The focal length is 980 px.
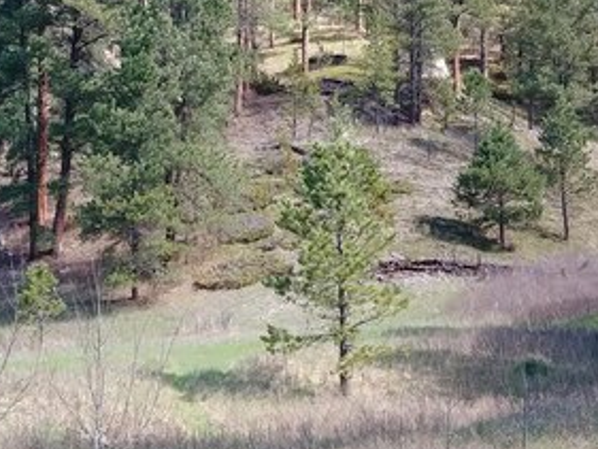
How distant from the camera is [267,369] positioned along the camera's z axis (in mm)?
22162

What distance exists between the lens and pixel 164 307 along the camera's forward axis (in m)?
30.3

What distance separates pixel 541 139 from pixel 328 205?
18925 millimetres

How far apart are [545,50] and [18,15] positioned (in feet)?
80.4

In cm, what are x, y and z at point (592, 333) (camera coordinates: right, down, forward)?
(742, 273, 2485)

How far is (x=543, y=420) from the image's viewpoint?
14213 millimetres

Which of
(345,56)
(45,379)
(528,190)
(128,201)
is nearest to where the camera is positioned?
(45,379)

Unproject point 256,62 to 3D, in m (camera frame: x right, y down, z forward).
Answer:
(-2.08, -7.94, 47.93)

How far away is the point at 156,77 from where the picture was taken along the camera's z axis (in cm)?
3014

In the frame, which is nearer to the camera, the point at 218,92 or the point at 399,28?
the point at 218,92

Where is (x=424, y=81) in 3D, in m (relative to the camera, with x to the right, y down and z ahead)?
(6.26, -7.11, 48.55)

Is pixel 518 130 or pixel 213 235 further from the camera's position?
pixel 518 130

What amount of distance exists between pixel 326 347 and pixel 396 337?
2.11 meters

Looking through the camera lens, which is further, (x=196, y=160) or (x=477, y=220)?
(x=477, y=220)

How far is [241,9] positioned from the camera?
1839 inches

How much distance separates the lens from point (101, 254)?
32.9 meters

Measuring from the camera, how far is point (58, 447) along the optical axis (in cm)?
1583

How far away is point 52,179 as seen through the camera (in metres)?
37.7

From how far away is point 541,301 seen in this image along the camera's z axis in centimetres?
2878

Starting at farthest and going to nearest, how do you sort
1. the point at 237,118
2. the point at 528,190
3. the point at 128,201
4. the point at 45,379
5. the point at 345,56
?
the point at 345,56
the point at 237,118
the point at 528,190
the point at 128,201
the point at 45,379

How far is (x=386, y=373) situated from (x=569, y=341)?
520cm

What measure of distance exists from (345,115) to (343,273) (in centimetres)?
442

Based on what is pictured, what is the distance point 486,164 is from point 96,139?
1387cm
